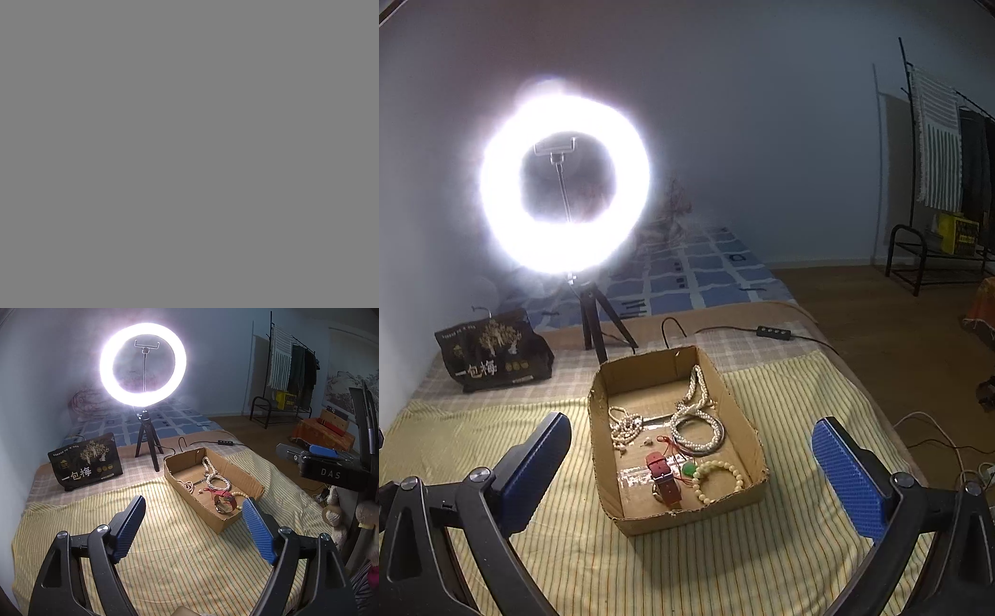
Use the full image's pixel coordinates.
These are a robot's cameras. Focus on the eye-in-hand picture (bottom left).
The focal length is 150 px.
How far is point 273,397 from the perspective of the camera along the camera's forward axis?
1.971 meters

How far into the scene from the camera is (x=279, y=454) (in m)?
0.163

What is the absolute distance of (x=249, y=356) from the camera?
1.725 meters

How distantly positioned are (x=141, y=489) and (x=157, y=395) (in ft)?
0.943

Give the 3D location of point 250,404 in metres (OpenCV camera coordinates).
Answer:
(0.971, -0.912, 2.199)

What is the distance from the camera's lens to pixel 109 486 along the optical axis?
0.433 meters

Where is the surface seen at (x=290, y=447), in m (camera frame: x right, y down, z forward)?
(0.117, -0.016, 0.151)

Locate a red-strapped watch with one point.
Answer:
[224,500]

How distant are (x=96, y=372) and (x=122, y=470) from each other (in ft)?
3.964

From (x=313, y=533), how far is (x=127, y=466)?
0.644 m

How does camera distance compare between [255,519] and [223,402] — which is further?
[223,402]

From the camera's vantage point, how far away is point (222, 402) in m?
2.025

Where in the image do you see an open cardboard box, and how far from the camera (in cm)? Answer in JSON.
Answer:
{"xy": [252, 481], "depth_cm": 40.2}

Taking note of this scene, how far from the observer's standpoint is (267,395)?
1.981 metres

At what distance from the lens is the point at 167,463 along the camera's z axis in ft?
1.518

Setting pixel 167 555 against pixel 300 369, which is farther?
pixel 300 369

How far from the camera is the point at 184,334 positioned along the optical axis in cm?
131.8

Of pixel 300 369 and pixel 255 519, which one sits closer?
pixel 255 519

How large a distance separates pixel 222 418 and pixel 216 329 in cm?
126.3
